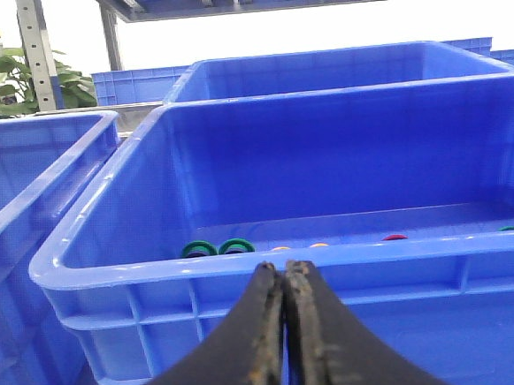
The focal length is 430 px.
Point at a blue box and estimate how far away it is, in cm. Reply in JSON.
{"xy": [260, 75], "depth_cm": 79.3}
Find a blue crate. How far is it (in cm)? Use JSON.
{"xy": [36, 180], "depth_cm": 31.8}
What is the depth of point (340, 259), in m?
0.205
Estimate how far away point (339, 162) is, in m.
0.517
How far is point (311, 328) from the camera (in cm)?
8.3
